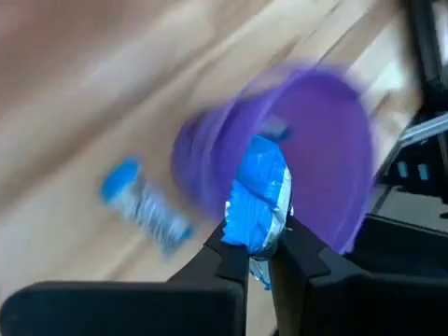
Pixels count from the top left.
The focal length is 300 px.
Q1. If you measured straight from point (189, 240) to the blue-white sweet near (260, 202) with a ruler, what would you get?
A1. 21.4 cm.

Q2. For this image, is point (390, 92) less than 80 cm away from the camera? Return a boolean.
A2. True

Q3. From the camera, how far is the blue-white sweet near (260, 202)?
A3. 8.6 cm.

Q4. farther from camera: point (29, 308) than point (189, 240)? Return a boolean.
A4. False

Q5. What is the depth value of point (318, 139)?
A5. 26.7 cm.

